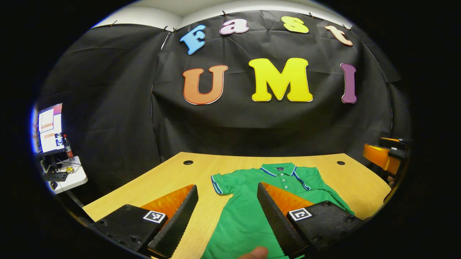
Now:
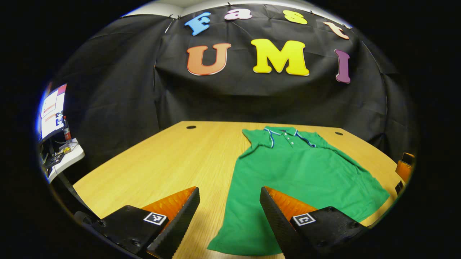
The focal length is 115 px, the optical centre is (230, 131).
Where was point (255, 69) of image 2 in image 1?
[253, 98]
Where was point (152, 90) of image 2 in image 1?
[151, 116]
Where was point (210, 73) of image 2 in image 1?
[206, 103]
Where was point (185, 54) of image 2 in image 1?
[181, 77]
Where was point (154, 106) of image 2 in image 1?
[154, 133]
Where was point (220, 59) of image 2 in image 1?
[217, 86]
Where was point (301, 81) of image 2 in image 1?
[304, 109]
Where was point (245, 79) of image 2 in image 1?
[243, 109]
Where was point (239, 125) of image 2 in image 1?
[237, 160]
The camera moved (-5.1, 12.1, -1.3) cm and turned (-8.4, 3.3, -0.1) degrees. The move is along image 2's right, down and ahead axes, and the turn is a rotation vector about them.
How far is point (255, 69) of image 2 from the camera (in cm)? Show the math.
In image 1: (253, 98)
Lens distortion: too large to triangulate
Depth by eye: about 57.5 cm
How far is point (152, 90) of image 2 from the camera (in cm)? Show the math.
In image 1: (151, 116)
Lens distortion: too large to triangulate
Depth by eye: about 64.5 cm
